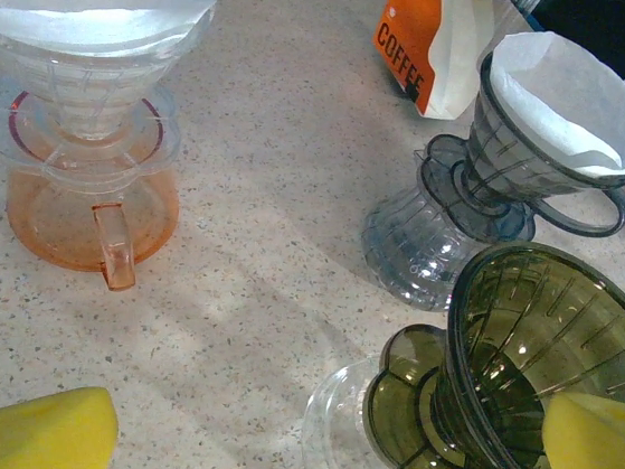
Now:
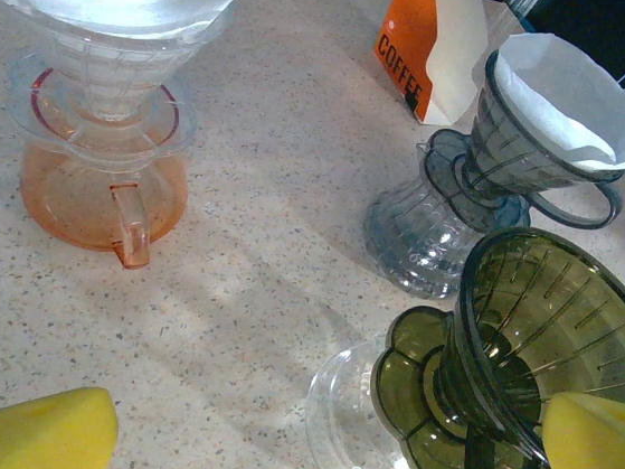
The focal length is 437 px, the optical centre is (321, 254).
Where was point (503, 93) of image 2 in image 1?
[499, 97]
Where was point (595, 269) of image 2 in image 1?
[601, 285]
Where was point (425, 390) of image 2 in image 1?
[421, 415]
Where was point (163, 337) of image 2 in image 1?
[154, 359]
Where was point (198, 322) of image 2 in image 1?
[190, 342]
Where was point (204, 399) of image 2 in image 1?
[196, 422]
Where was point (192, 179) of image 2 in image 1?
[185, 194]
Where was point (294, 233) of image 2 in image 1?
[291, 246]
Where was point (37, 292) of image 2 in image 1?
[24, 316]
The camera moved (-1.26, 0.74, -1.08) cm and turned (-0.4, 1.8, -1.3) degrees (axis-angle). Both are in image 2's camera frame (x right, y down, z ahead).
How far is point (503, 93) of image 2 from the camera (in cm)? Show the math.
In image 1: (499, 97)
Lens distortion: small
Without the rotation = (499, 97) rotated by (0.4, -1.8, 1.3) degrees = (487, 99)
Parallax in x = 487 - 503 = -16 px
Pixels from centre = 487 - 321 = 166 px
Depth = (focal length * move right - pixels from centre * move ahead) / parallax = (437 * (-1.26) - 166 * (-1.08)) / (-16) = (-550.62 - (-179.28)) / (-16) = -371.34 / (-16) = 23.2 cm
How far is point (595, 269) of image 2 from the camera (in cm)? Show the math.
In image 1: (601, 285)
Lens distortion: small
Without the rotation = (601, 285) rotated by (0.4, -1.8, 1.3) degrees = (581, 287)
Parallax in y = 287 - 269 = 18 px
Pixels from centre = 287 - 254 = 33 px
Depth = (focal length * move down - pixels from centre * move ahead) / parallax = (437 * 0.74 - 33 * (-1.08)) / 18 = (323.38 - (-35.64)) / 18 = 359.02 / 18 = 19.9 cm
